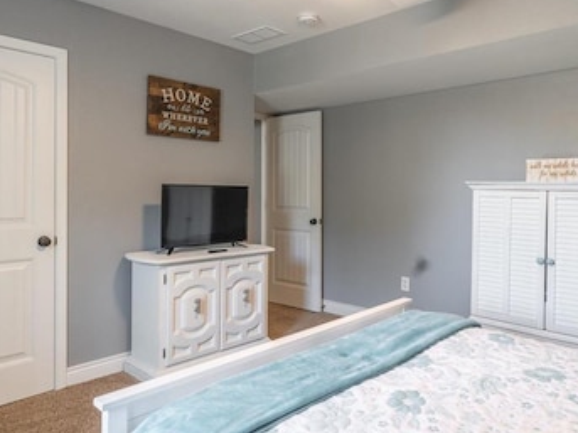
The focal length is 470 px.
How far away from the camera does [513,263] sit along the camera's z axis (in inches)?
114

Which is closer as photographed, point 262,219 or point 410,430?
point 410,430

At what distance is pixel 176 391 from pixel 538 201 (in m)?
2.39

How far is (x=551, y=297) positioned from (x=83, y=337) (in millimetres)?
2881

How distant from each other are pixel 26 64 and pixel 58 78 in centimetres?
17

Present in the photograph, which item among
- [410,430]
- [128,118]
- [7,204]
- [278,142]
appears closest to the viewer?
[410,430]

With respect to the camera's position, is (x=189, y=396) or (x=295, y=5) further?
(x=295, y=5)

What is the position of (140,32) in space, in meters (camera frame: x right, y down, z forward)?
(-0.99, -1.23, 3.24)

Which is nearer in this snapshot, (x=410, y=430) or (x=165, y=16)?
(x=410, y=430)

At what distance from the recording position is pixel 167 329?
9.58 ft

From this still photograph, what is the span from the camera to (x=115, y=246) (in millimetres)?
3143

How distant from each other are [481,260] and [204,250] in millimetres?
1878

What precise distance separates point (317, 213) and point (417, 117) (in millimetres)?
1341

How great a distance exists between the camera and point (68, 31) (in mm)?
2922

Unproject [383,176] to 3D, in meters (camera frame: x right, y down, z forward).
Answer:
(0.85, -0.36, 4.16)

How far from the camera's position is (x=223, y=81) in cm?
372

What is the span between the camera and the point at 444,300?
3753 mm

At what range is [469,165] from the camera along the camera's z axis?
3587 millimetres

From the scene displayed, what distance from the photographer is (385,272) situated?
4.17 m

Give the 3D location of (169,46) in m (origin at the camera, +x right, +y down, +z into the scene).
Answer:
(-0.83, -1.20, 3.38)

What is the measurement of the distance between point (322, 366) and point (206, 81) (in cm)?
270

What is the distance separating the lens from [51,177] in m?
2.84

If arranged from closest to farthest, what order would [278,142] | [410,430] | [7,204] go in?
[410,430]
[7,204]
[278,142]
